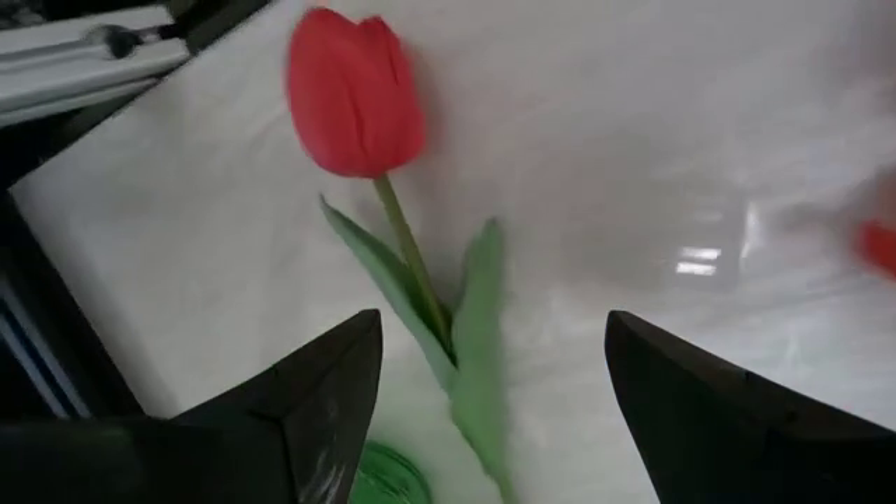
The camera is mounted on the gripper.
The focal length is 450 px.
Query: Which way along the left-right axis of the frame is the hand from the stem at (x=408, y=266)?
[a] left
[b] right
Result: [b]
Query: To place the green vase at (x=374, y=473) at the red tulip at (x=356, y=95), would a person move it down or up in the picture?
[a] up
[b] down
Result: [a]
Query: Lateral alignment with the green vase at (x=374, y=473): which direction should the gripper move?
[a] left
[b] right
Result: [a]
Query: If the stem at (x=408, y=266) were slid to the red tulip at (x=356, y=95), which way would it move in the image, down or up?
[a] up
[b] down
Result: [a]
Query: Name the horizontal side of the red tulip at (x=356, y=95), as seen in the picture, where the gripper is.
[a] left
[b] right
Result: [b]
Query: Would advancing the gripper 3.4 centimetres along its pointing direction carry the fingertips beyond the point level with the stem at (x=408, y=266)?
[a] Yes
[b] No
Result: [b]
